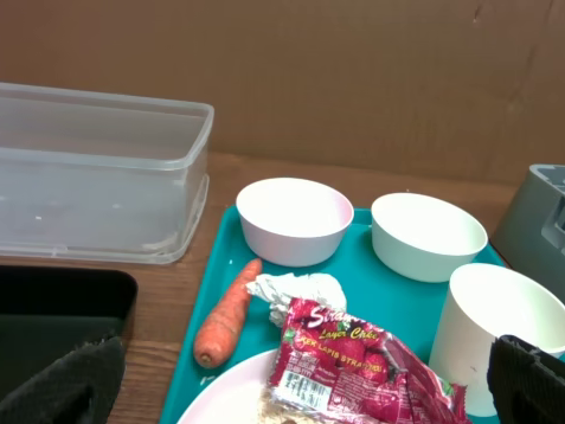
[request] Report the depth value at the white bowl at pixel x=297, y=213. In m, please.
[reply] Around 0.43 m.
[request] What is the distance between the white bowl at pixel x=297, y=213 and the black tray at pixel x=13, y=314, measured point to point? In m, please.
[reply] Around 0.27 m.
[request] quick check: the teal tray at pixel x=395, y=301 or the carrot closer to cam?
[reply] The carrot.
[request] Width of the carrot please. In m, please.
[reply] Around 0.02 m.
